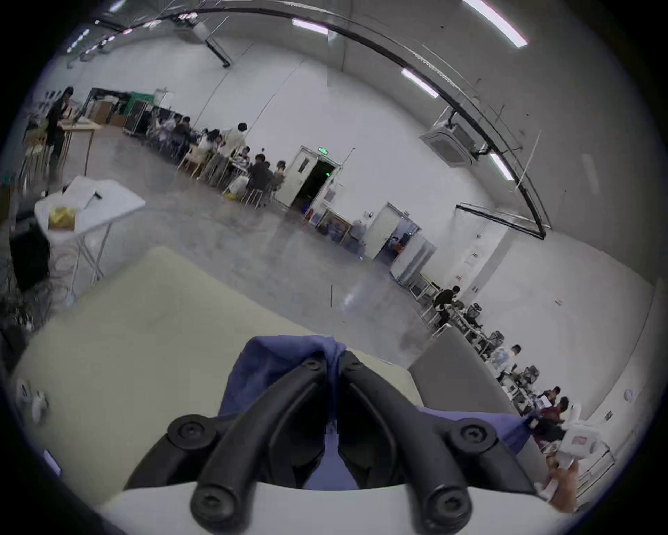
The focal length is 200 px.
(1) Which is the closer of the two, the surface at x=363, y=287 or the surface at x=193, y=241?
A) the surface at x=193, y=241
B) the surface at x=363, y=287
Solution: A)
(2) How much farther than the surface at x=315, y=311 is the surface at x=177, y=157 from the camera?
A) 1.29 m
B) 2.10 m
Solution: A)
(3) Report the depth value at the surface at x=372, y=351.
A) 4.13 m
B) 2.24 m
Solution: B)
(4) distance from camera to the surface at x=438, y=136?
A) 2.72 m
B) 1.72 m
Solution: A)
(5) Less than 2.8 m from the camera: is that where the surface at x=343, y=159 is?
A) Yes
B) No
Solution: B)
